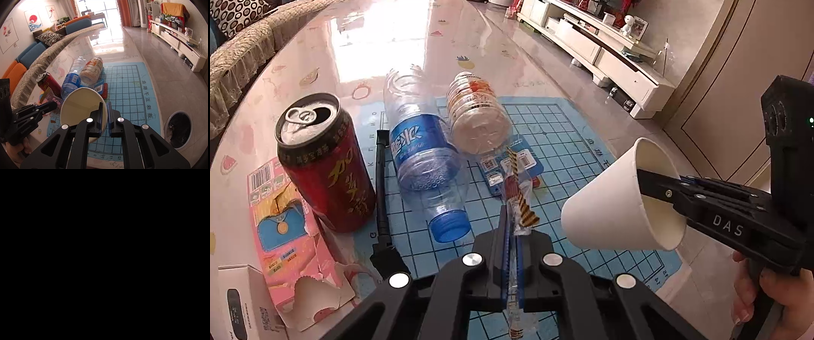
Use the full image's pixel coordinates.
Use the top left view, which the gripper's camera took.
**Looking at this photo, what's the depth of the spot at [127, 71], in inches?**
11.8

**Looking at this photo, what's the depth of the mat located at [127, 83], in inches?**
10.3

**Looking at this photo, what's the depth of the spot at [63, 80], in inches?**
13.8

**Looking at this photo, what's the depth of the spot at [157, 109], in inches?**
7.1

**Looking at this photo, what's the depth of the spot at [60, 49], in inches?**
50.4

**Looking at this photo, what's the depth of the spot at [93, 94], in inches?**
4.8

